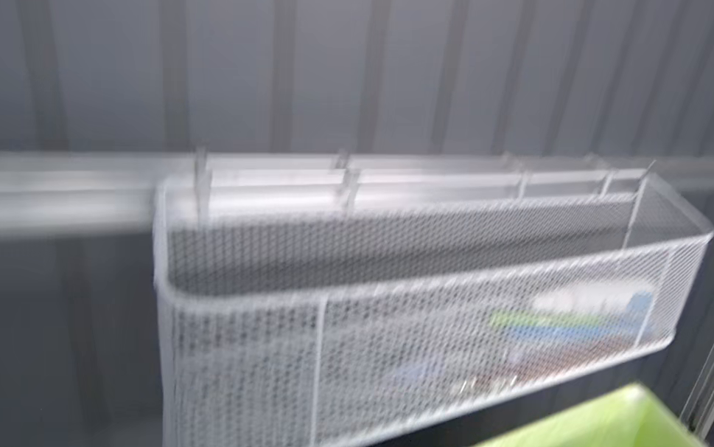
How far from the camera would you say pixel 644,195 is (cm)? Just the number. 42.5
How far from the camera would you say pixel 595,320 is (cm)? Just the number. 38.6
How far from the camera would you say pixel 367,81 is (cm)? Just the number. 34.2
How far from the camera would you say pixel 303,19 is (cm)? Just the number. 31.4
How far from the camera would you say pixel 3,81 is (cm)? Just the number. 29.6
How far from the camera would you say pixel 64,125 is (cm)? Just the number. 31.3
